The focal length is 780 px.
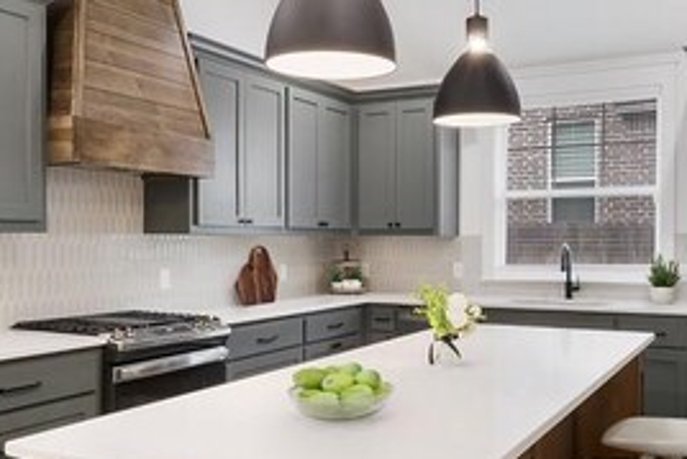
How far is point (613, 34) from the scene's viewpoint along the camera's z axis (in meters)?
5.21

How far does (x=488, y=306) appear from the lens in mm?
5243

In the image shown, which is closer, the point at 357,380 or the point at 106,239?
the point at 357,380

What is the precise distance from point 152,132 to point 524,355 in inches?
84.8

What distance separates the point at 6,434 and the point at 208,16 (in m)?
2.92

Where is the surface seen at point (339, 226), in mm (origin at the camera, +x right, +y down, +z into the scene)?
(-11, -13, 5781)

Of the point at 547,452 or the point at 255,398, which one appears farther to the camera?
the point at 547,452

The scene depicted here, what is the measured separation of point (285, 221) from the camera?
524 centimetres

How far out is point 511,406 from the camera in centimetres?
204

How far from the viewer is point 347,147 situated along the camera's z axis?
5.91 metres

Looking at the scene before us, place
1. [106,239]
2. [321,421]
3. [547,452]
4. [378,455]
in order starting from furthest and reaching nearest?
[106,239]
[547,452]
[321,421]
[378,455]

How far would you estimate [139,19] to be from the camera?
398 centimetres

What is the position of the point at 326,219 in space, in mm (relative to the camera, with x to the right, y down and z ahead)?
(-103, -68, 5653)

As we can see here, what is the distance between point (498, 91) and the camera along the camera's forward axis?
308 centimetres

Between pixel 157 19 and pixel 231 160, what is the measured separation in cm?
99

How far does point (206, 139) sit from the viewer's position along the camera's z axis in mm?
4337

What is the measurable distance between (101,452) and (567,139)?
4.67 m

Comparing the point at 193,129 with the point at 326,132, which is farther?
the point at 326,132

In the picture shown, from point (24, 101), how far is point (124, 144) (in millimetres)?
463

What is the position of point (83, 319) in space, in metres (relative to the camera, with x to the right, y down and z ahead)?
(-1.28, 0.45, 4.00)

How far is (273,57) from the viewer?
2.32 metres

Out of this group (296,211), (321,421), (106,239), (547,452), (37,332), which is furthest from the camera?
(296,211)

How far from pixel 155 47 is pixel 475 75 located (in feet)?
5.85
